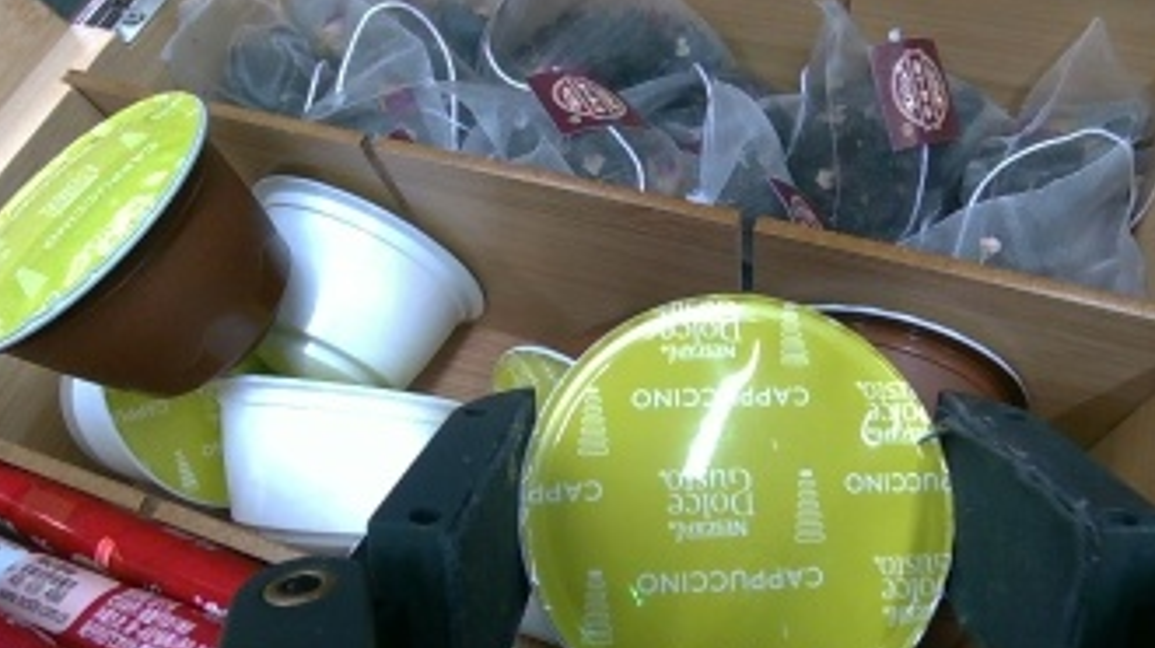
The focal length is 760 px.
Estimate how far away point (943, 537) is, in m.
0.082
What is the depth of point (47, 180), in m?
0.126
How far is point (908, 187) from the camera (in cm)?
15.1
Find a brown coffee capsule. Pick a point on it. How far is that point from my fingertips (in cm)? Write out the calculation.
Where the fingertips would meet: at (737, 460), depth ≈ 11.4 cm
Brown coffee capsule: at (736, 516), depth ≈ 7.9 cm
Ahead = object depth − fingertip depth = 7.9 − 11.4 = -3.5 cm
Right of the fingertips ≈ -0.3 cm
Down from the fingertips ≈ 0.4 cm
Straight-line distance = √(ahead² + right² + down²) = √((-3.5)² + (-0.3)² + 0.4²) = 3.5 cm
